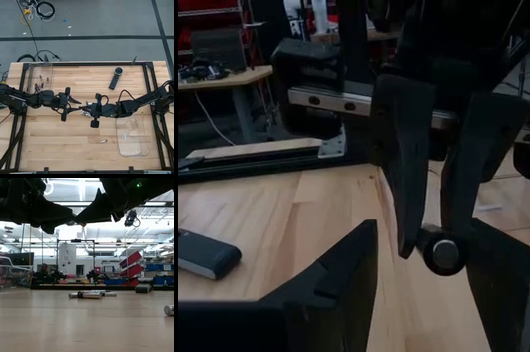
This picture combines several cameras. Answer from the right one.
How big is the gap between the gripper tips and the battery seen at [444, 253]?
0.5 in
